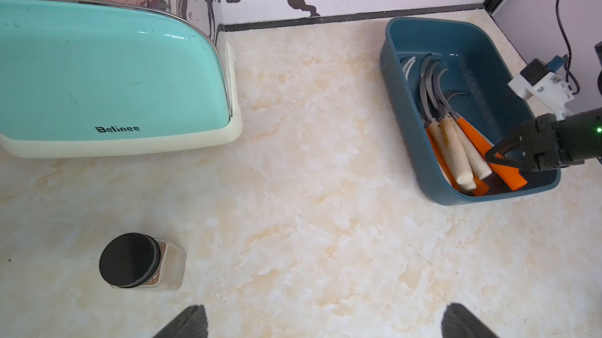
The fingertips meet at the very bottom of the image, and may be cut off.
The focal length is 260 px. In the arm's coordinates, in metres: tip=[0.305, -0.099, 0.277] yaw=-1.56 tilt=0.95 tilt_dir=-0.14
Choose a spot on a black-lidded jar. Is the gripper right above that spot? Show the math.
Black-lidded jar: pixel (131, 260)
Where the gripper would land: (279, 314)
Error right in the image ≈ -0.134 m
Error up in the image ≈ 0.039 m
Image right, in the arm's axes = (cos(yaw), sin(yaw)) = (cos(-1.56), sin(-1.56)) = (0.011, -1.000)
Image up, in the arm's axes = (-sin(yaw), cos(yaw)) = (1.000, 0.011)
Move = error right · image right + error up · image up = -0.134 · (0.011, -1.000) + 0.039 · (1.000, 0.011) = (0.038, 0.134) m
Target = tip + move = (0.305, -0.099) + (0.038, 0.134) = (0.343, 0.035) m
Length of the move = √(0.038² + 0.134²) = 0.139 m
Lined up (within 0.02 m)? 0.139 ≥ 0.02, so no
